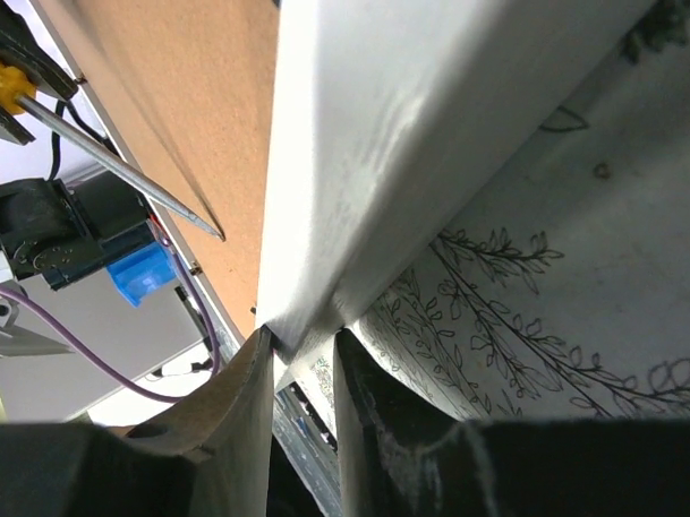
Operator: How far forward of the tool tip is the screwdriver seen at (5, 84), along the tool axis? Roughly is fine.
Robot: Roughly 7 cm
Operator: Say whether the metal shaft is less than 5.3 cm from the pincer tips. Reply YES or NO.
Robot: NO
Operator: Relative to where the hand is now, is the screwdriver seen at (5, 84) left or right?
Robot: Left
